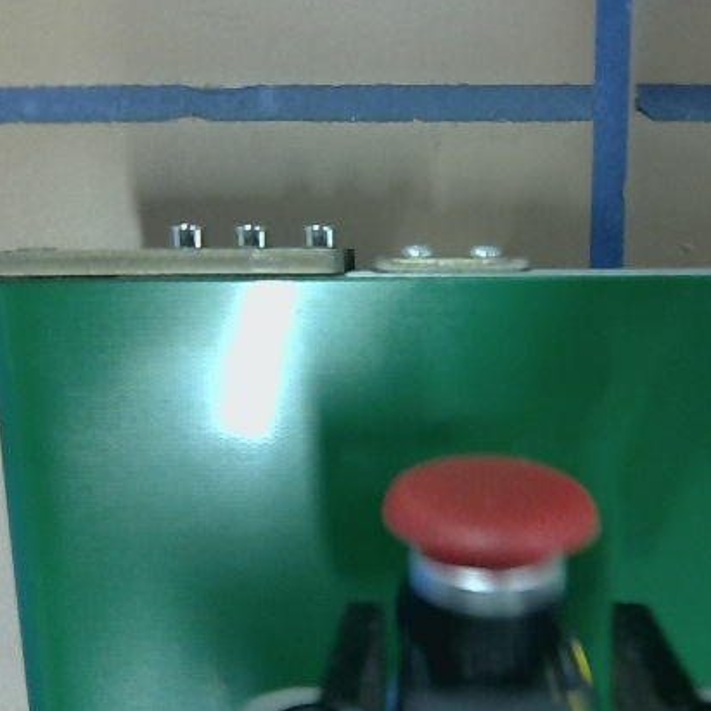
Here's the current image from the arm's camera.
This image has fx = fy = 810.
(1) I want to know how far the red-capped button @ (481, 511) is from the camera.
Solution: about 14.7 centimetres
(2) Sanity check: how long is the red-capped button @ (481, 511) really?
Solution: about 4.0 centimetres
